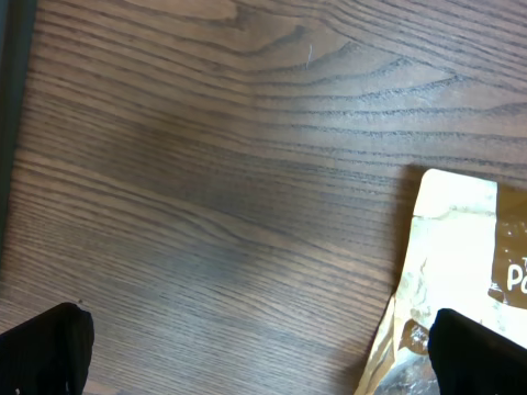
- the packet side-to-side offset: right by 13.9 centimeters
